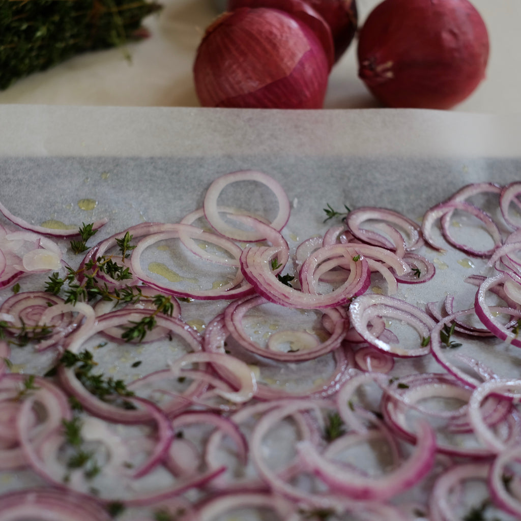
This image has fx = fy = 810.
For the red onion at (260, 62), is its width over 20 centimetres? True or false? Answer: false
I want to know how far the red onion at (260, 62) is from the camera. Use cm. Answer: 43.3 centimetres
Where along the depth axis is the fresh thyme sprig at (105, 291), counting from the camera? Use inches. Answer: 14.8 inches
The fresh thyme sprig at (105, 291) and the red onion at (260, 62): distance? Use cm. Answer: 15.1 centimetres
